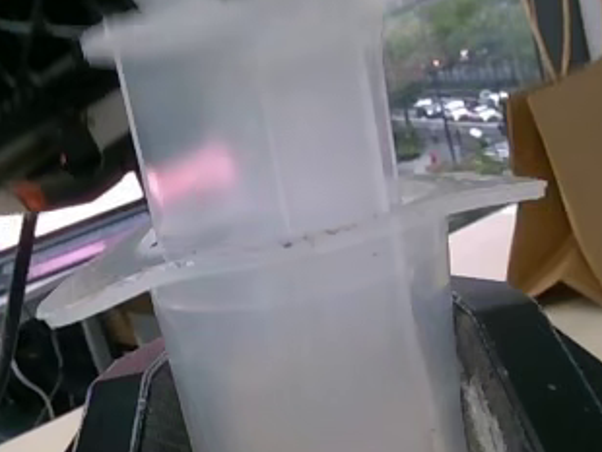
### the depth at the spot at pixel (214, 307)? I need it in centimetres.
7.7

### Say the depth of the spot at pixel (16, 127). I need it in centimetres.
10.7

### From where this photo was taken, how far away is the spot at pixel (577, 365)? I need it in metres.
0.072

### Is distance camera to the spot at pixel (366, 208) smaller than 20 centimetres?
yes

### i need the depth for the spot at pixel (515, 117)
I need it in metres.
0.513

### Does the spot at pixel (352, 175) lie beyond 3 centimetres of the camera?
yes

